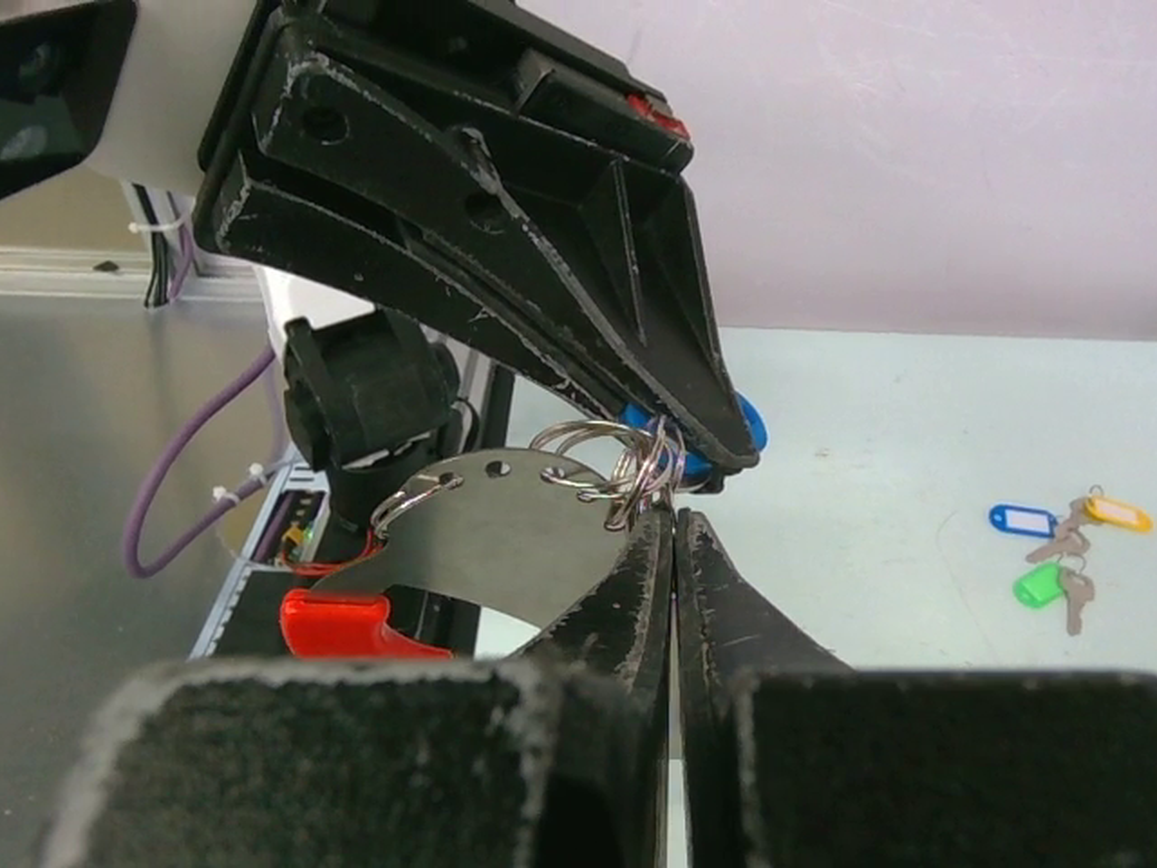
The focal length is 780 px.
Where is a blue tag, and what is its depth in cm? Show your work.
Pixel: (1015, 519)
Edges: (989, 516), (1057, 525)
Apparent size = sqrt((1057 - 989)^2 + (525 - 516)^2) = 69 px
True size ≈ 4.9 cm
Depth = focal length * true size / apparent size = 780 * 4.9 / 69 = 55.4 cm
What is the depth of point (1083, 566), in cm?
52.9
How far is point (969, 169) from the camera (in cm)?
70.8
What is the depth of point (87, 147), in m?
0.154
